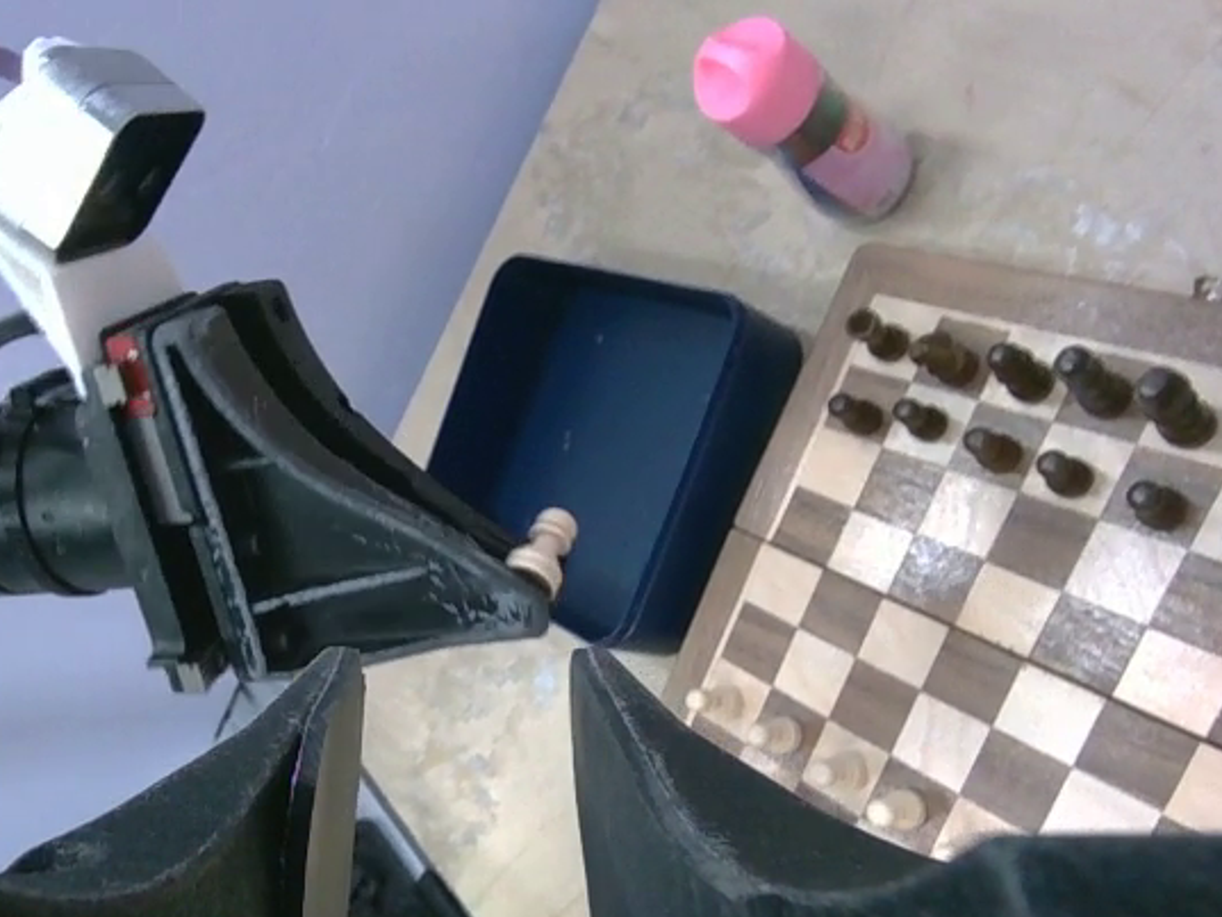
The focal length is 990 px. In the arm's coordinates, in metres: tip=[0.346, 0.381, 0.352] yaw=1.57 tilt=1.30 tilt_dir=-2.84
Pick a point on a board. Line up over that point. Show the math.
Board: pixel (1016, 661)
Spot straight below the gripper: (1100, 760)
Offset right in the picture ≈ -0.022 m
Offset up in the picture ≈ 0.039 m
Picture right, in the arm's axes = (cos(yaw), sin(yaw)) = (cos(1.57), sin(1.57)) = (0.001, 1.000)
Picture up, in the arm's axes = (-sin(yaw), cos(yaw)) = (-1.000, 0.001)
Move = offset right * picture right + offset up * picture up = -0.022 * (0.001, 1.000) + 0.039 * (-1.000, 0.001) = (-0.039, -0.022) m
New position = tip + move = (0.346, 0.381) + (-0.039, -0.022) = (0.307, 0.359) m
Length of the move = sqrt((-0.039)^2 + (-0.022)^2) = 0.045 m
Lined up to begin with (within 0.02 m)? 0.045 >= 0.02, so no
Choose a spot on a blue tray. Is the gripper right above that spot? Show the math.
Blue tray: pixel (629, 376)
Spot straight below the gripper: (1100, 760)
Offset right in the picture ≈ -0.211 m
Offset up in the picture ≈ 0.230 m
Picture right, in the arm's axes = (cos(yaw), sin(yaw)) = (cos(1.57), sin(1.57)) = (0.001, 1.000)
Picture up, in the arm's axes = (-sin(yaw), cos(yaw)) = (-1.000, 0.001)
Move = offset right * picture right + offset up * picture up = -0.211 * (0.001, 1.000) + 0.230 * (-1.000, 0.001) = (-0.230, -0.211) m
New position = tip + move = (0.346, 0.381) + (-0.230, -0.211) = (0.116, 0.170) m
Length of the move = sqrt((-0.230)^2 + (-0.211)^2) = 0.312 m
Lined up (within 0.02 m)? 0.312 >= 0.02, so no
